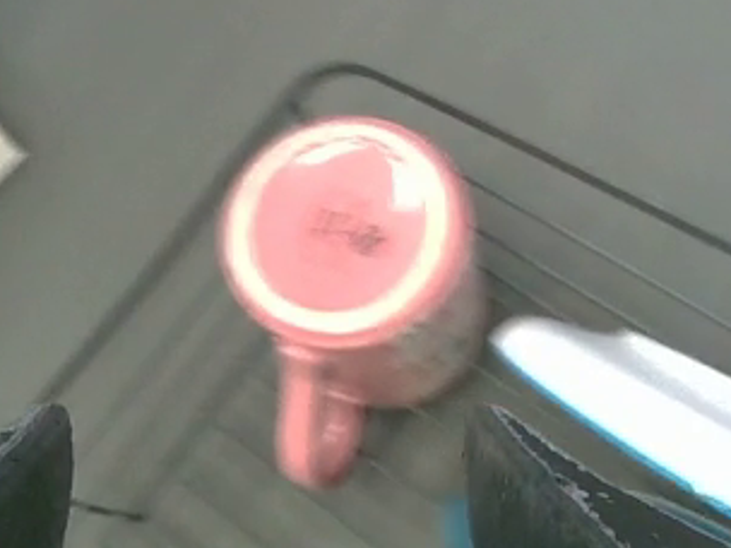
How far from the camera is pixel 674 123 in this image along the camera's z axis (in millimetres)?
472

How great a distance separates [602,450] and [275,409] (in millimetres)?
151

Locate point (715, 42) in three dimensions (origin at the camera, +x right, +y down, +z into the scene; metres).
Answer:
(0.173, -0.115, 0.484)

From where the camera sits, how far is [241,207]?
13.17 inches

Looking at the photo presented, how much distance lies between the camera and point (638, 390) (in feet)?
0.78

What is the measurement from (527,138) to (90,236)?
0.774ft

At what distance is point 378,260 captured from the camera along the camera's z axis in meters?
0.32

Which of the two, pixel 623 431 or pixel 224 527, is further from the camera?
pixel 224 527

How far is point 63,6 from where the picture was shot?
1.843ft

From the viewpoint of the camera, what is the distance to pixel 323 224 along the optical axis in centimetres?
33.0

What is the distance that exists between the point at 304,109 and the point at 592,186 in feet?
0.51

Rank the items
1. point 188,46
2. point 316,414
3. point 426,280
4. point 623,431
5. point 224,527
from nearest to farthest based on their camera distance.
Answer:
1. point 623,431
2. point 426,280
3. point 316,414
4. point 224,527
5. point 188,46

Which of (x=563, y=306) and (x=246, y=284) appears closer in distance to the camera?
(x=246, y=284)

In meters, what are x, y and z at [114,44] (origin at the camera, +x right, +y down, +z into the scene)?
(-0.148, -0.134, 0.545)

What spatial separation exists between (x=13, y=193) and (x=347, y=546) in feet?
0.90

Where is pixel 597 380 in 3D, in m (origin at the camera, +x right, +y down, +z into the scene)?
(0.058, 0.027, 0.243)

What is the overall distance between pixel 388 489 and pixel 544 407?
80 millimetres

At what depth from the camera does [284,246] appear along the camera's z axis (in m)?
0.33

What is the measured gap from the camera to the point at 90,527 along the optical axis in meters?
0.45

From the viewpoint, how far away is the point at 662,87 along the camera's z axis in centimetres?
47.9

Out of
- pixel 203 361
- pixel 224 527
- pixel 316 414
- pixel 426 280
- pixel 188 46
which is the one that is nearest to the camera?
pixel 426 280

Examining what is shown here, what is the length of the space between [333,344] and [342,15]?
0.887 ft

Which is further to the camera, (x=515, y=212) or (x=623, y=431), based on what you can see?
(x=515, y=212)
